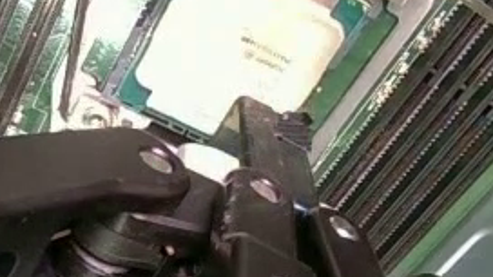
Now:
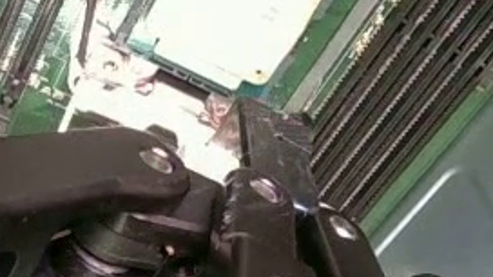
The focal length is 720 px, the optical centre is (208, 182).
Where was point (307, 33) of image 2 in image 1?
[321, 83]
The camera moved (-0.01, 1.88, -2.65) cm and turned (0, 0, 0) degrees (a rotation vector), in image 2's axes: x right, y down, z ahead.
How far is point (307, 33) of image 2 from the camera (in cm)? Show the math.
Match in image 1: (321, 83)
Lens distortion: small
With the camera's turn undone = (321, 83) rotated by (0, 0, 0) degrees = (321, 83)
Parallax in y = 83 - 33 = 50 px
Pixels from centre = 83 - 182 = -99 px
Depth = (focal length · move down - pixels from centre · move ahead) / parallax = (720 · 1.88 - (-99) · (-2.65)) / 50 = (1353.6 - 262.35) / 50 = 1091.25 / 50 = 21.8 cm
